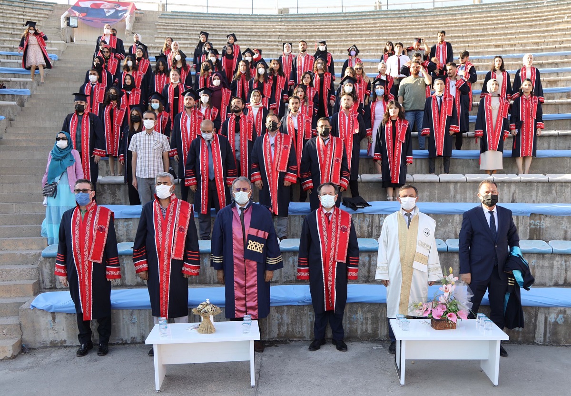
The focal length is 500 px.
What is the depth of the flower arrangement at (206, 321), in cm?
418.0
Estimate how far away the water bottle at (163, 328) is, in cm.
421.1
